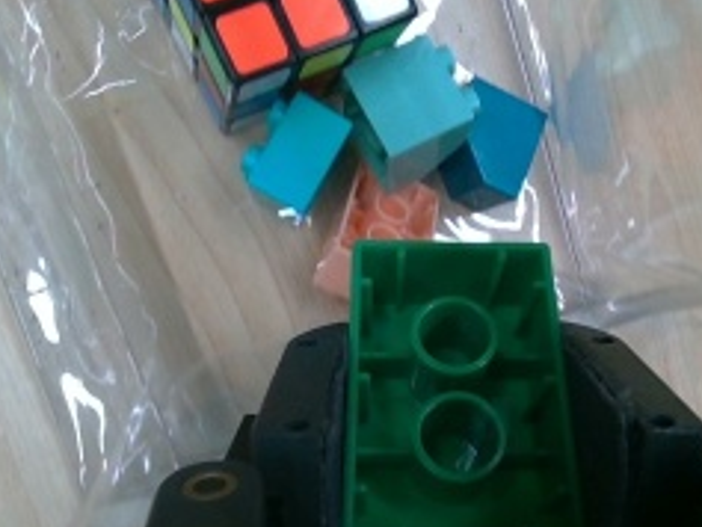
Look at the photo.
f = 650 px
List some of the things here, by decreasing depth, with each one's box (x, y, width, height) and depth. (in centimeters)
orange toy brick: [314, 163, 124, 136]; 20.9 cm
teal toy block: [438, 77, 110, 133]; 20.9 cm
teal toy block: [243, 95, 109, 124]; 19.0 cm
teal toy block: [344, 36, 136, 153]; 19.0 cm

